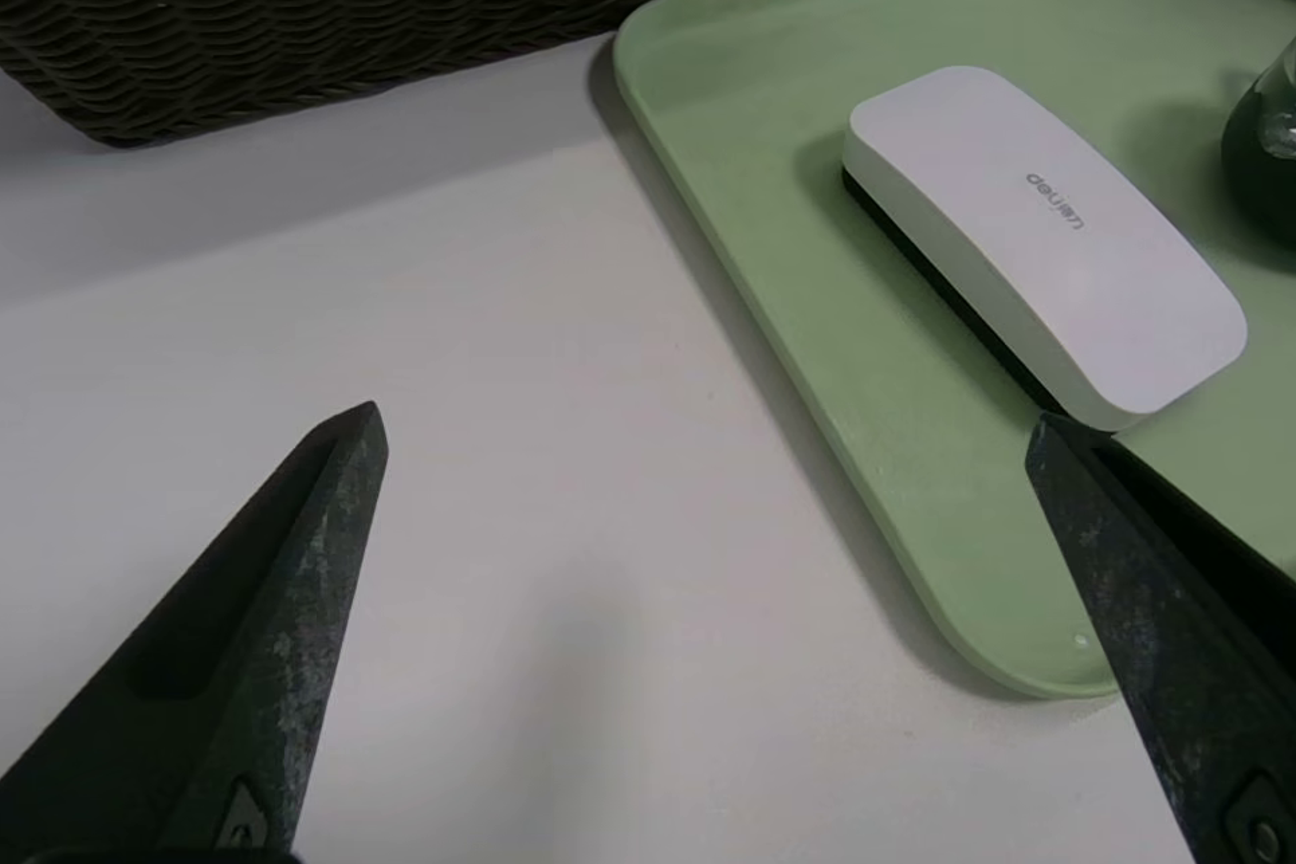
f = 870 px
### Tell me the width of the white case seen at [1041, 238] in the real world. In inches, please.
2.4 inches.

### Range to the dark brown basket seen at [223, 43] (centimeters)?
24.9 centimeters.

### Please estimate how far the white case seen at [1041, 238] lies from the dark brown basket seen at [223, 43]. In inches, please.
9.5 inches.

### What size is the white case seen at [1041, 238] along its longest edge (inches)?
5.0 inches.

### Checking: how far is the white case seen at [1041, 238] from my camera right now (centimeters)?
24.4 centimeters.

